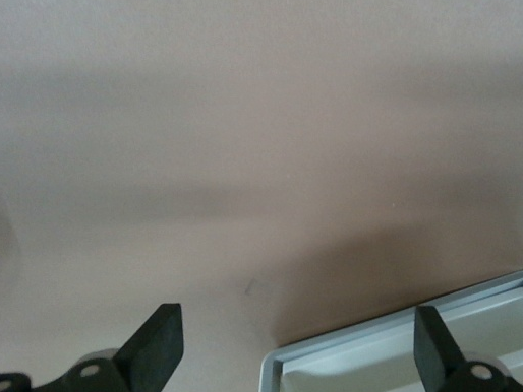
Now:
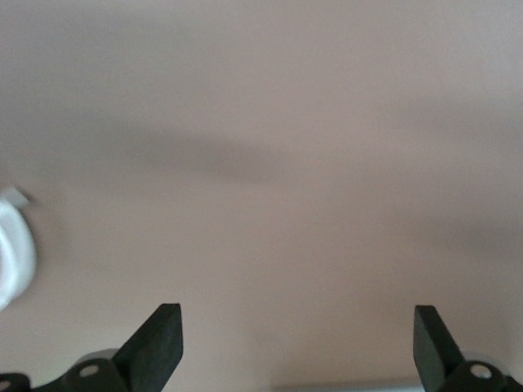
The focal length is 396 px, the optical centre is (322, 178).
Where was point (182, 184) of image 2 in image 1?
[120, 138]
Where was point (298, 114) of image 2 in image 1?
[224, 25]
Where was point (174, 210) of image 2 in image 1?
[120, 171]
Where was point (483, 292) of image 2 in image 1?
[479, 187]
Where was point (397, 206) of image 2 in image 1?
[360, 109]
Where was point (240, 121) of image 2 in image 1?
[163, 49]
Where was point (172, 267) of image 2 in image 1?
[137, 237]
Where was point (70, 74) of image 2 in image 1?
out of view
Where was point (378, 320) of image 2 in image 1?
[373, 245]
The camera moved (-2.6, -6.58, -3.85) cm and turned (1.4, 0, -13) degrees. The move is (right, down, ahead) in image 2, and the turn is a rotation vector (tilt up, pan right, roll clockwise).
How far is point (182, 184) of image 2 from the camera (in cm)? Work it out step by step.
Match in image 1: (120, 138)
Lens distortion: small
With the camera's turn undone = (120, 138) rotated by (-1.4, 0, 13) degrees = (134, 103)
Shift in y = 103 - 184 = -81 px
Pixels from centre = 103 - 178 = -75 px
Depth = (focal length * move down - pixels from centre * move ahead) / shift = (396 * (-6.58) - (-75) * (-3.85)) / (-81) = (-2605.68 - 288.75) / (-81) = -2894.43 / (-81) = 35.7 cm
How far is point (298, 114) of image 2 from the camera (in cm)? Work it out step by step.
Match in image 1: (224, 25)
Lens distortion: small
With the camera's turn undone = (224, 25) rotated by (-1.4, 0, 13) degrees = (260, 18)
Shift in y = 18 - 114 = -96 px
Pixels from centre = 18 - 178 = -160 px
Depth = (focal length * move down - pixels from centre * move ahead) / shift = (396 * (-6.58) - (-160) * (-3.85)) / (-96) = (-2605.68 - 616) / (-96) = -3221.68 / (-96) = 33.6 cm
